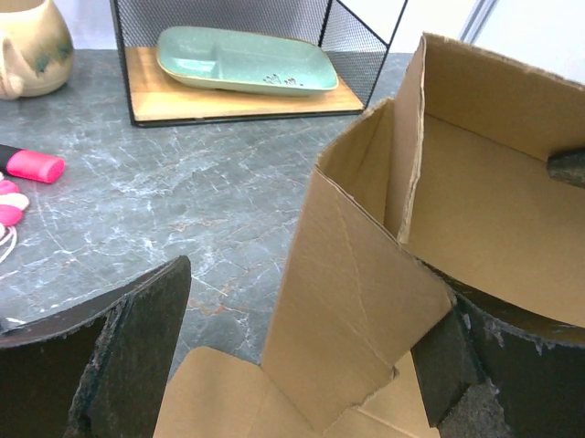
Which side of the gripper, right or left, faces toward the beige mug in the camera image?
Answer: left
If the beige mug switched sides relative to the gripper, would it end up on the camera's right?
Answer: yes
